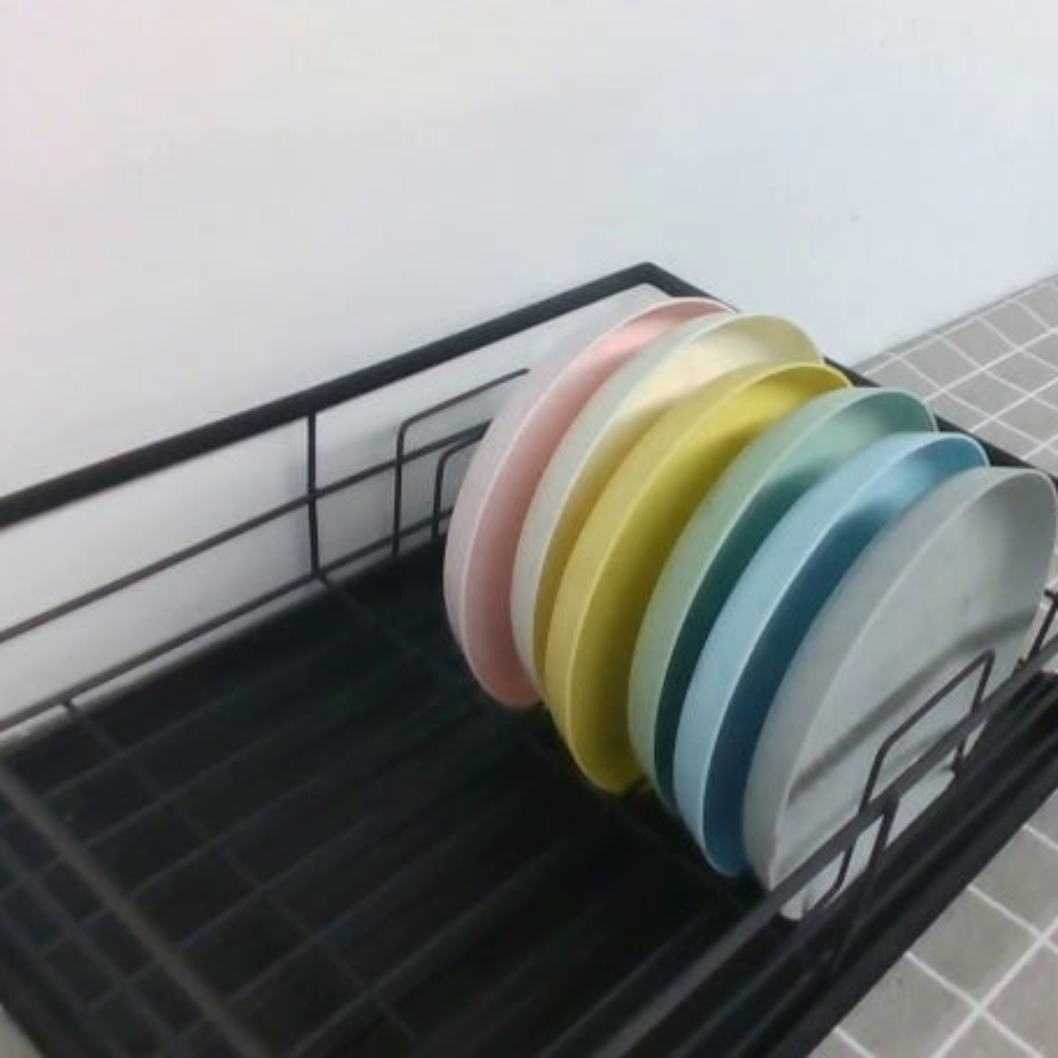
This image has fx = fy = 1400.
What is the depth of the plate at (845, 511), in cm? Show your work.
Actual size ≈ 15.1 cm
Edges: (684, 817), (914, 435)
Apparent size = √((914 − 684)² + (817 − 435)²) = 446 px
Distance from the camera = focal length × actual size ÷ apparent size = 1400 × 15.1 ÷ 446 = 47.4 cm
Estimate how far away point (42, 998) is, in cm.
46.7
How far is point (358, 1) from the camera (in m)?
0.503
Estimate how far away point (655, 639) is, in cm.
45.7
